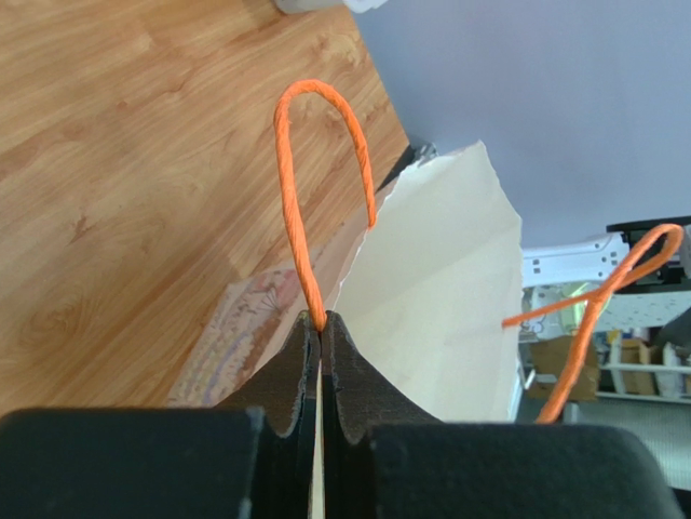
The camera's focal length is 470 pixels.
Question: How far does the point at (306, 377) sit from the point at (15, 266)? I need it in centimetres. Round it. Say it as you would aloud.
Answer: thirty-one centimetres

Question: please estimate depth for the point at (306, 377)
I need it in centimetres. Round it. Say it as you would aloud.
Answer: nine centimetres

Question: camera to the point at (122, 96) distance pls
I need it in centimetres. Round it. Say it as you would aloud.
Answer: thirty-eight centimetres

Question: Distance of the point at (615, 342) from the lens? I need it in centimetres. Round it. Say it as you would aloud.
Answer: four hundred eight centimetres

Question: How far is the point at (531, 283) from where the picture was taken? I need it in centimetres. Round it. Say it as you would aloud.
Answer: fifty-six centimetres

